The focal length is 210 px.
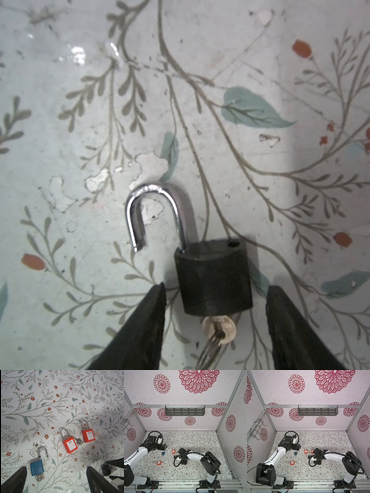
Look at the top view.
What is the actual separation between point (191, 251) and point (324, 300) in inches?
2.90

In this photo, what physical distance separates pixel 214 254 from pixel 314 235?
5.0cm

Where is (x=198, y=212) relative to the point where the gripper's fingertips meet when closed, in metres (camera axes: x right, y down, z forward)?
(-0.007, -0.036, 0.002)

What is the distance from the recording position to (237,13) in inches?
3.06

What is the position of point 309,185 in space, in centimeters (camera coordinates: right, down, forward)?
(5.7, 0.0, 8.8)

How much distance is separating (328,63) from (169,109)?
2.72 inches

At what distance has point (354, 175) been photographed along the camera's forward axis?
0.276 ft

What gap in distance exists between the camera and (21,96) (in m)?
0.10

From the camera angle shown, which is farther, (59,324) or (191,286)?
(59,324)

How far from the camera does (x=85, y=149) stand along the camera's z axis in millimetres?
96

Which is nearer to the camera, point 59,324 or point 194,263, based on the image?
point 194,263

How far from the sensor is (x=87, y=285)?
11.0 cm

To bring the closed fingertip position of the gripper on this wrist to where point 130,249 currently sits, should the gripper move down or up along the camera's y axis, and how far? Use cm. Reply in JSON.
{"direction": "up", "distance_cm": 2.0}

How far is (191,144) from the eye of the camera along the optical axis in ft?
0.30

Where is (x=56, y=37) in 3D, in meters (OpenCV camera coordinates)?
(-0.049, -0.054, 0.088)

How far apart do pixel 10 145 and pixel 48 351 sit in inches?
3.84

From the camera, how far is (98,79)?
90mm

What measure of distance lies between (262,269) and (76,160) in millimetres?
97

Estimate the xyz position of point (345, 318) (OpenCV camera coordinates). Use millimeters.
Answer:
(85, 66, 99)

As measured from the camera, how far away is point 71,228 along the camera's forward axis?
10.5 cm

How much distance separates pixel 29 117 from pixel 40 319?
3.59 inches

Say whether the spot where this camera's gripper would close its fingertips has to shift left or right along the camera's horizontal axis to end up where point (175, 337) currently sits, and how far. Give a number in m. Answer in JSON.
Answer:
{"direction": "left", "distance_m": 0.018}

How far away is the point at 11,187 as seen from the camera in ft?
0.34

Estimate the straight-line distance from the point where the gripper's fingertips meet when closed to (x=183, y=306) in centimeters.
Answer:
2.1

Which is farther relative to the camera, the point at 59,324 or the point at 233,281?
the point at 59,324
